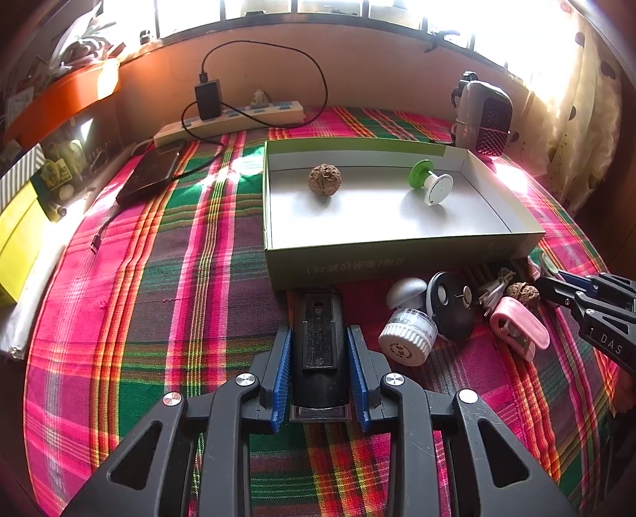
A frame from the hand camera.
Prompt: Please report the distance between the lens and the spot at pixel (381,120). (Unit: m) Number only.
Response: 0.387

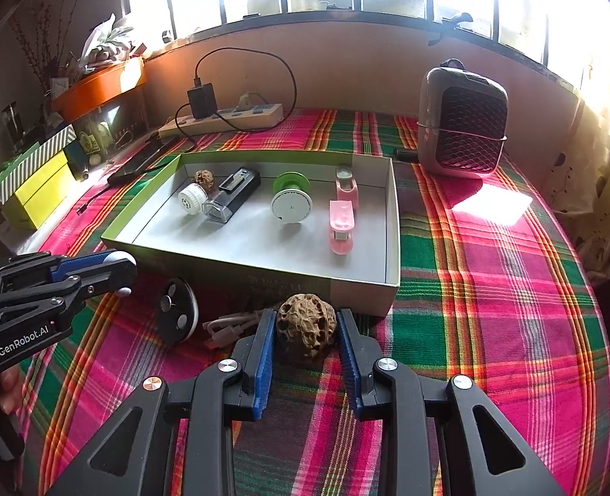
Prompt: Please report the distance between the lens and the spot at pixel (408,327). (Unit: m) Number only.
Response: 0.146

